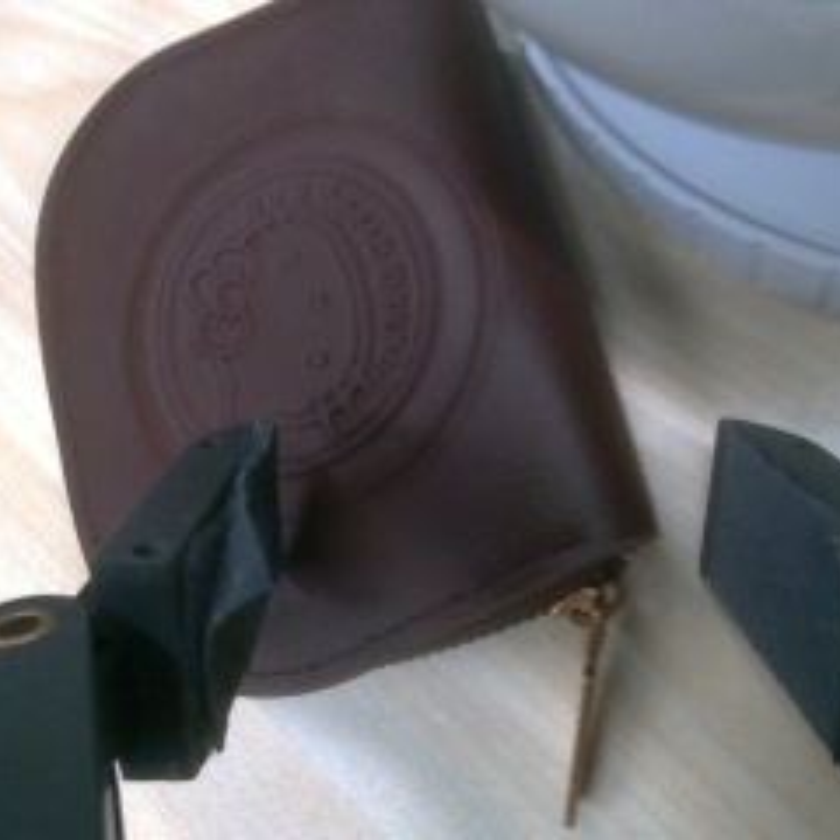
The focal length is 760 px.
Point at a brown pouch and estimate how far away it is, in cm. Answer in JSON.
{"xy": [306, 274], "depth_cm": 10.1}
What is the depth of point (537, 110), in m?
0.131
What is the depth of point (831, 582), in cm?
7.1
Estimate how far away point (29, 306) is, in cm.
17.1
